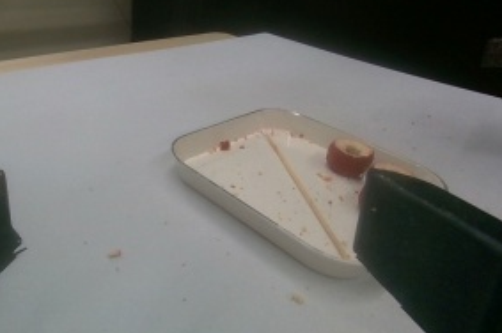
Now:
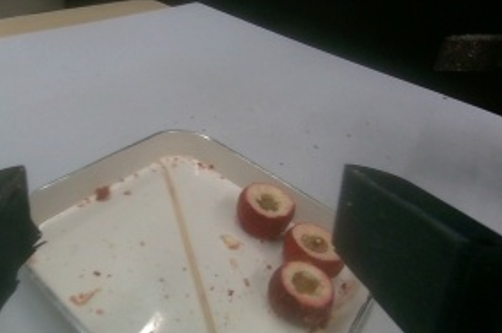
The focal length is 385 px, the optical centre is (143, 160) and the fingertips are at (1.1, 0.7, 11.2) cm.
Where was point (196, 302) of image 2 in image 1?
[306, 205]
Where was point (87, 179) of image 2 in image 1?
[212, 136]
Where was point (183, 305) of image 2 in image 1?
[297, 206]
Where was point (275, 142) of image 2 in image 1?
[350, 124]
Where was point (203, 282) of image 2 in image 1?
[309, 196]
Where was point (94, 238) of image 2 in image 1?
[226, 169]
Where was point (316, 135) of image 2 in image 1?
[384, 122]
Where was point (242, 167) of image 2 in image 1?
[326, 132]
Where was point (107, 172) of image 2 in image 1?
[225, 133]
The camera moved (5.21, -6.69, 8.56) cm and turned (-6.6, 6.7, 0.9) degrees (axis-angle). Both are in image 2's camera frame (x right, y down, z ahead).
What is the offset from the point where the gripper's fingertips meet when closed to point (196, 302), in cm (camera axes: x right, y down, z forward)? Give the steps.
In image 1: (306, 205)
Lens distortion: small
Without the rotation = (306, 205) rotated by (6.6, -6.7, -0.9) degrees = (255, 157)
Parallax in y = 157 - 302 = -145 px
Pixels from centre = 157 - 160 = -3 px
Depth = (focal length * move down - pixels from centre * move ahead) / parallax = (385 * (-6.69) - (-3) * 8.56) / (-145) = (-2575.65 - (-25.68)) / (-145) = -2549.97 / (-145) = 17.6 cm
Right of the camera = (x - centre x) * depth / focal length = (196 - 143) * 17.6 / 385 = 2.4 cm
Down from the camera = (y - centre y) * depth / focal length = (302 - 160) * 17.6 / 385 = 6.5 cm
From the fingertips = (right, down, depth) - fingertips = (2.4, 6.5, 17.6) - (1.1, 0.7, 11.2) = (1.3, 5.8, 6.4) cm
If I closed now, would that point be between the fingertips? no
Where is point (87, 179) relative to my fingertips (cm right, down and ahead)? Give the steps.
In image 1: (212, 136)
Lens distortion: small
Without the rotation = (212, 136) rotated by (6.6, -6.7, -0.9) degrees = (166, 91)
Parallax in y = 91 - 179 = -88 px
Pixels from centre = 91 - 160 = -69 px
Depth = (focal length * move down - pixels from centre * move ahead) / parallax = (385 * (-6.69) - (-69) * 8.56) / (-88) = (-2575.65 - (-590.64)) / (-88) = -1985.01 / (-88) = 22.6 cm
Right of the camera = (x - centre x) * depth / focal length = (87 - 143) * 22.6 / 385 = -3.3 cm
Down from the camera = (y - centre y) * depth / focal length = (179 - 160) * 22.6 / 385 = 1.1 cm
From the fingertips = (right, down, depth) - fingertips = (-3.3, 1.1, 22.6) - (1.1, 0.7, 11.2) = (-4.4, 0.4, 11.4) cm
If I closed now, would that point be between the fingertips? no
